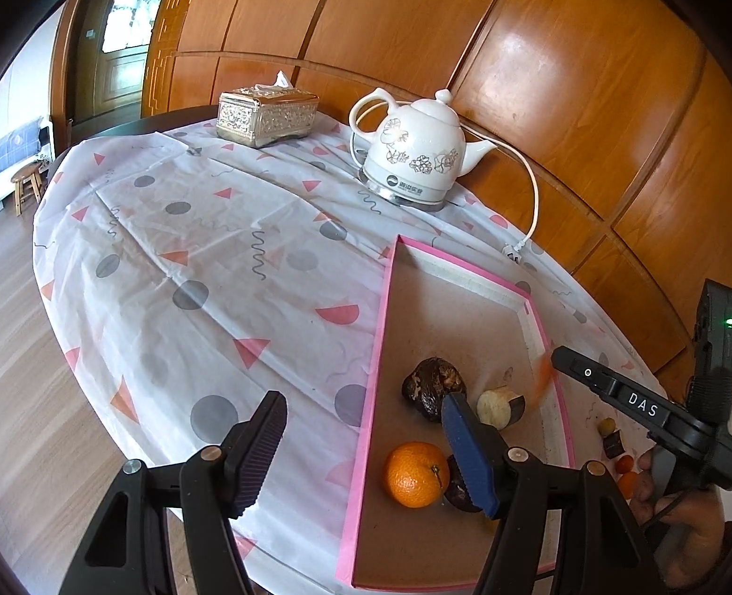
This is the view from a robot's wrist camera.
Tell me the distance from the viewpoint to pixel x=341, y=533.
I'd say 4.9 inches.

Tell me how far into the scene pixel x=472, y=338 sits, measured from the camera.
About 10.6 inches.

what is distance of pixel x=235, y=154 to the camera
15.3 inches from the camera.

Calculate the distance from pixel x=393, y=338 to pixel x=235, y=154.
Around 15.0 inches.

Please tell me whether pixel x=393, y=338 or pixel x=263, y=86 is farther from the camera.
I'd go with pixel x=263, y=86.

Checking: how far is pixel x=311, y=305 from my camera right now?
That's 9.2 inches.

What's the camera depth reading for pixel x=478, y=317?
Approximately 11.6 inches.

